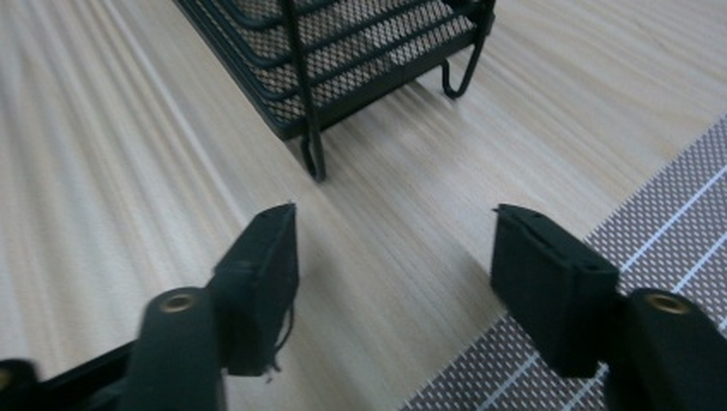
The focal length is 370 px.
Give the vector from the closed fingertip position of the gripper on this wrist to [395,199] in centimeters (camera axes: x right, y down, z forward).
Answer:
(0.2, -0.8, 1.0)

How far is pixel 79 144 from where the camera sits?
137 mm

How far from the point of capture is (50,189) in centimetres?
12.7

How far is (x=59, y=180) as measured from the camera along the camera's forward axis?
0.13 metres

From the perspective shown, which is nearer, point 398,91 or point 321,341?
point 321,341

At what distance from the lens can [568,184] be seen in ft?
0.41

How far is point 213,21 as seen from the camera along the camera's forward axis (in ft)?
0.32

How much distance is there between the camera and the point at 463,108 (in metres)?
0.14

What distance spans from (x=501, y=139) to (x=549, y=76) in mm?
42

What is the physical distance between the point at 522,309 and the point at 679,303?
2.7cm

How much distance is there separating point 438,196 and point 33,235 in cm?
13.1

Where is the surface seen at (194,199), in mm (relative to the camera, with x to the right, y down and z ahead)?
(-56, -2, 124)

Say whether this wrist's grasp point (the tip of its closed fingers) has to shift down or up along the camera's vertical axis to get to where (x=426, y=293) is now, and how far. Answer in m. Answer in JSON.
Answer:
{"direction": "down", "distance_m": 0.019}

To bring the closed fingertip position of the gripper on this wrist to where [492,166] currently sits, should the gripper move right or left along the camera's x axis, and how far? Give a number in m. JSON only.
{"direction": "right", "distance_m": 0.036}

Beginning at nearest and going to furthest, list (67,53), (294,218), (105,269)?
(294,218) < (105,269) < (67,53)

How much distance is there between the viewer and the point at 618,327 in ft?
0.21

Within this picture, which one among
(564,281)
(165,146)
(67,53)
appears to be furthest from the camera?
(67,53)

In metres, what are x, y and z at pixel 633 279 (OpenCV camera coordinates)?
(0.078, 0.022, 0.107)

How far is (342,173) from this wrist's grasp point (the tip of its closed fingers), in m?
0.03

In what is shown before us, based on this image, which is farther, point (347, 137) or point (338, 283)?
point (347, 137)

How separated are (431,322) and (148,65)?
0.504 feet

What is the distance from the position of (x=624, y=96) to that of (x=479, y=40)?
7.1 centimetres

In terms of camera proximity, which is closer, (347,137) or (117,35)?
(347,137)

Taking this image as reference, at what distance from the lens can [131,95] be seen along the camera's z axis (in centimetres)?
14.9

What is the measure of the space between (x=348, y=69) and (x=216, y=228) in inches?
2.55

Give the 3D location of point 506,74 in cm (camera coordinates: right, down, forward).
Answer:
(5.8, -5.3, 15.1)

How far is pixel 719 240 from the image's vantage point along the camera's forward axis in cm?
11.2
